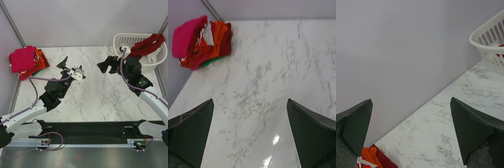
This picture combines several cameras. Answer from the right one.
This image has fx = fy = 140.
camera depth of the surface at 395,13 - 529 mm
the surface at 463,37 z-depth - 652 mm
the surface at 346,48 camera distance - 524 mm
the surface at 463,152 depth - 115 mm
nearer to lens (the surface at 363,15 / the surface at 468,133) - the surface at 468,133
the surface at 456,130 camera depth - 132 mm
